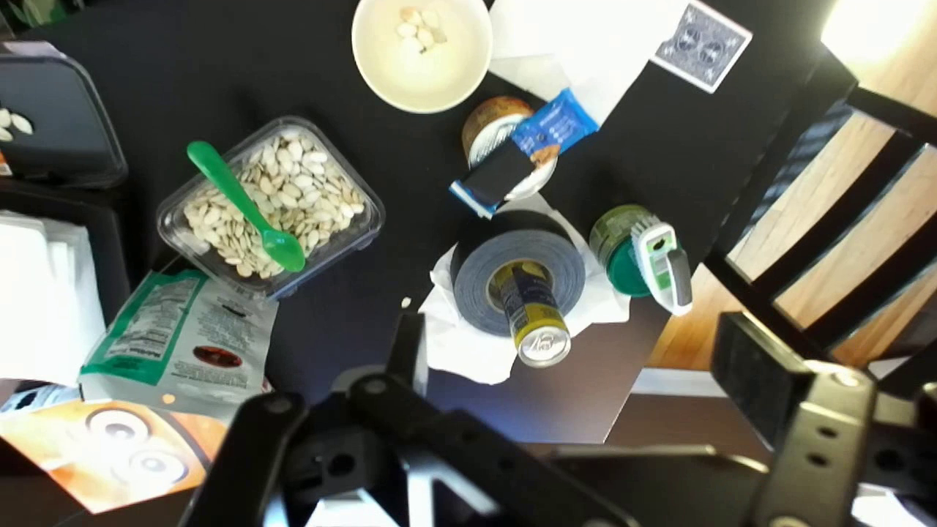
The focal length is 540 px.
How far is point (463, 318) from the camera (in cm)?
68.6
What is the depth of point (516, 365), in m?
0.762
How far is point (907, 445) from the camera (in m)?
0.111
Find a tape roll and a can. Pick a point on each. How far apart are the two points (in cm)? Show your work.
Tape roll: pixel (515, 236), depth ~ 57.1 cm
Can: pixel (542, 335), depth ~ 53.0 cm
Offset in the image plane ~ 10.3 cm
Depth offset = 57.1 - 53.0 = 4.1 cm
Straight-line distance = sqrt(offset in the image plane**2 + depth offset**2) = sqrt(10.3**2 + 4.1**2) = 11.1 cm
